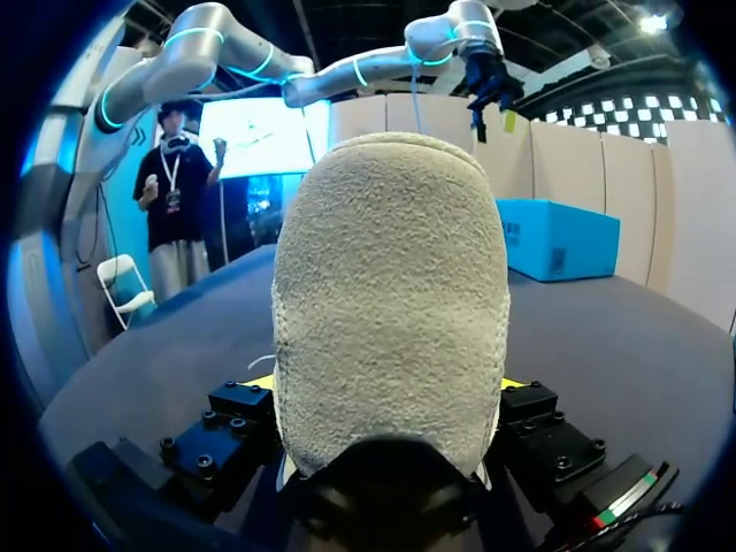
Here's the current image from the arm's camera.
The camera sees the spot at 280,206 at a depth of 195 cm.
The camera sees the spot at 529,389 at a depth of 8 cm.
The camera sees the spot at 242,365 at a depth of 16 cm.
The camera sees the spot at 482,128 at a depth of 38 cm.
